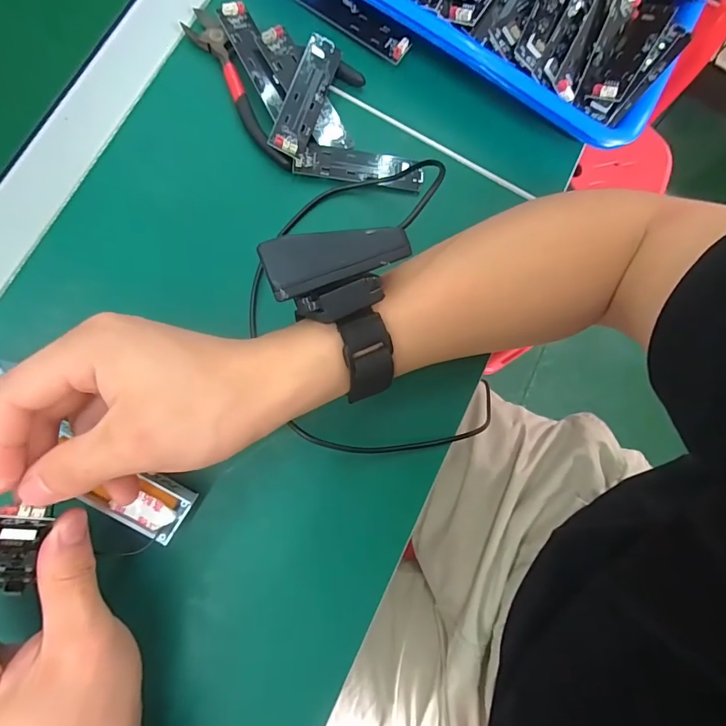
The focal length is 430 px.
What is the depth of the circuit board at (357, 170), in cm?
30.7
